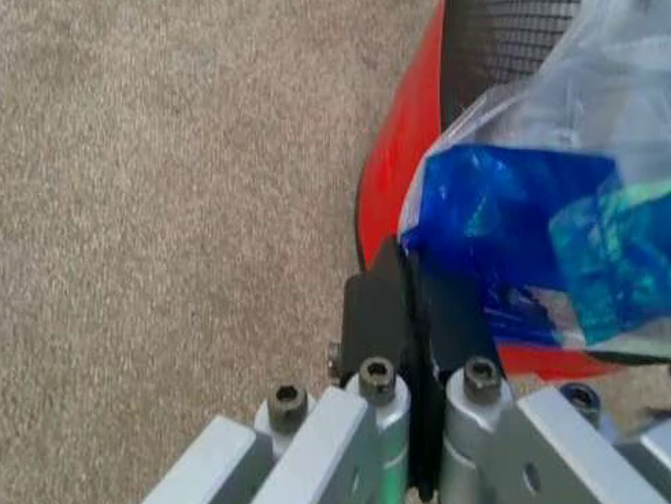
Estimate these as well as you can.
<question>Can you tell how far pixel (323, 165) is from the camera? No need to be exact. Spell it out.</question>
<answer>Three hundred sixty-two millimetres.</answer>
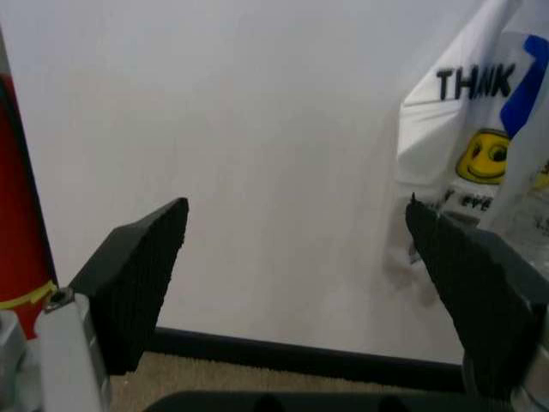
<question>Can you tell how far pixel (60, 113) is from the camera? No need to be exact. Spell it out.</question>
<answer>Four hundred seventy-five millimetres.</answer>
